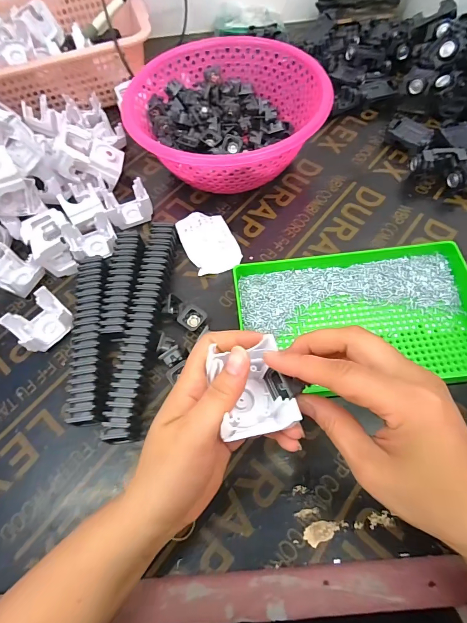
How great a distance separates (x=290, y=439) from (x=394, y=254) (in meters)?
0.265

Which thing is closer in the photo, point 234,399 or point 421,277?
point 234,399

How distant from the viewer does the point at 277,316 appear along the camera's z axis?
0.357m

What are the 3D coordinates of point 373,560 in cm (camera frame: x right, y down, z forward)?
(11.4, 20.3, 27.0)

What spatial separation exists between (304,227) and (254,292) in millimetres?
131

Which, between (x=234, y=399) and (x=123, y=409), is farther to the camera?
(x=123, y=409)

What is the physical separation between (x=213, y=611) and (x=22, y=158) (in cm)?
52.8

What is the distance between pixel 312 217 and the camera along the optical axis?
17.21 inches

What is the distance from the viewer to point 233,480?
11.92 inches

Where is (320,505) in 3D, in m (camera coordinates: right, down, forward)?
(0.076, 0.171, 0.290)

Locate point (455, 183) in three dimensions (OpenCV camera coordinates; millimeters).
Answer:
(285, -165, 424)

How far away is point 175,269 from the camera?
411 millimetres

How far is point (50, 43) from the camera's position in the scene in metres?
0.477

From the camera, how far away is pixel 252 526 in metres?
0.287

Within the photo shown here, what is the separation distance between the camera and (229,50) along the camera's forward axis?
1.566 feet

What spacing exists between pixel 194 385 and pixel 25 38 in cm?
56.0

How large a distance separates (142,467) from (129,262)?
251 millimetres

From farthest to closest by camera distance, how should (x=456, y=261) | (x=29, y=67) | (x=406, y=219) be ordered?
(x=29, y=67)
(x=406, y=219)
(x=456, y=261)

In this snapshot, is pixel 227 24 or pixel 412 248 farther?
pixel 227 24

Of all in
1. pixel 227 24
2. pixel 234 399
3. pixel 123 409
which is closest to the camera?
pixel 234 399

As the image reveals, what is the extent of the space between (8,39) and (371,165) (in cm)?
55.1

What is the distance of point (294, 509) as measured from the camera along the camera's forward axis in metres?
0.290

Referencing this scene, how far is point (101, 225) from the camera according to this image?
422mm
